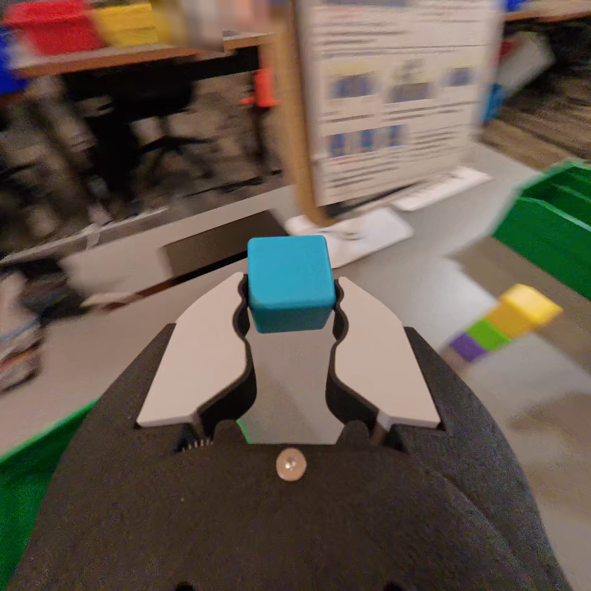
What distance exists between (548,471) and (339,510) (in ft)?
1.395

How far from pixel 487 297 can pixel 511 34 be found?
2.938 m

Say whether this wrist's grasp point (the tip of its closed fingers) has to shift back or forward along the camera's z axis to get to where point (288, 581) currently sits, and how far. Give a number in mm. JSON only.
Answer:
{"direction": "back", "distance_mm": 107}

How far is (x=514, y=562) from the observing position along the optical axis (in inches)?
1.53

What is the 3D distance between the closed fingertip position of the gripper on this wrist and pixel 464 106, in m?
0.420

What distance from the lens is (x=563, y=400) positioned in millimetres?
342

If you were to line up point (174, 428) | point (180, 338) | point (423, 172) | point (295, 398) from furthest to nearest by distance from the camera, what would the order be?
point (423, 172)
point (295, 398)
point (180, 338)
point (174, 428)

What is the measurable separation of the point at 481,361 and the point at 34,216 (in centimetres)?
240.5

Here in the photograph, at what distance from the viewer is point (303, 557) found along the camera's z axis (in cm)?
3.9

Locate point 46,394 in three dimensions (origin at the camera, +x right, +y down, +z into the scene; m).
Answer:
(-0.346, 0.137, 0.345)

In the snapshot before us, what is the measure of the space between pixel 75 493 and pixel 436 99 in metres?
0.477

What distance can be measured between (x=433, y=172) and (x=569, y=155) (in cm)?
286.1

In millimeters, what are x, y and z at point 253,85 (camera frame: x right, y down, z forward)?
(-281, -1404, 1658)

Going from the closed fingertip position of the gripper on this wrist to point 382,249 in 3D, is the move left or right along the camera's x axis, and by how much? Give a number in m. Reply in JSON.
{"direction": "right", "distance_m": 0.179}

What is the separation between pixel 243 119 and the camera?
248.4 centimetres

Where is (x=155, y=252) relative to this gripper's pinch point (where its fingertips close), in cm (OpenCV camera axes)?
(-27.9, -7.6, 35.4)

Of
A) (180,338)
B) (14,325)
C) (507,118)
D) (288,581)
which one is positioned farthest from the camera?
(507,118)

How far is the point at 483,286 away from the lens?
0.453 meters

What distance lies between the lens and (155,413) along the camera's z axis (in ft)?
0.207

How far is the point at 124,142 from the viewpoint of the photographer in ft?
5.686

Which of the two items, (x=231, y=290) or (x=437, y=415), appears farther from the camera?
(x=231, y=290)

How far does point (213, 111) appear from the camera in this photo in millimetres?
2604

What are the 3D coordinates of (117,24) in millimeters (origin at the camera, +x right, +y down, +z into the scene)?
(-750, -1140, 1043)

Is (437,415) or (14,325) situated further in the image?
(14,325)

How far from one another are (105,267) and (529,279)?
80.0 centimetres

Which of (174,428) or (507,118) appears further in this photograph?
(507,118)
